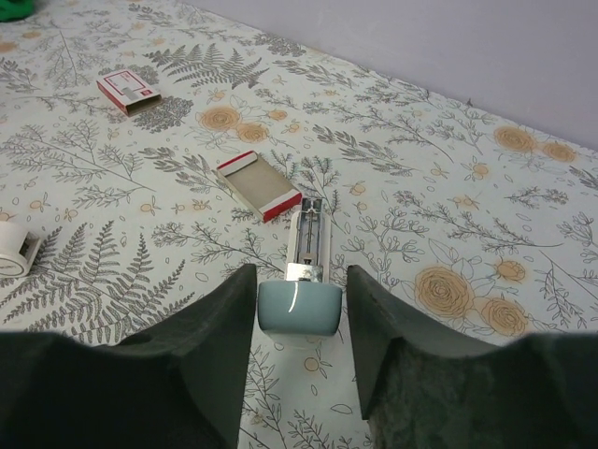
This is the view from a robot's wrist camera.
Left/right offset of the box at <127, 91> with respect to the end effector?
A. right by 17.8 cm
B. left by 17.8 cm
B
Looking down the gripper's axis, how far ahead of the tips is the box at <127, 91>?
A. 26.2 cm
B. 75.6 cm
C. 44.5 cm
A
